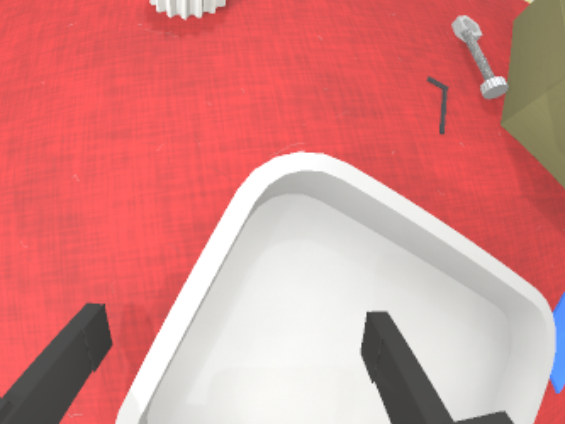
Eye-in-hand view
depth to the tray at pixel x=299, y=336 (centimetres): 13.3
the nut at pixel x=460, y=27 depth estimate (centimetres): 20.4
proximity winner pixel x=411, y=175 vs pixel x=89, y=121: pixel x=89, y=121
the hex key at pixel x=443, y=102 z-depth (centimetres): 18.3
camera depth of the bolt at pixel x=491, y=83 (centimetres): 18.4
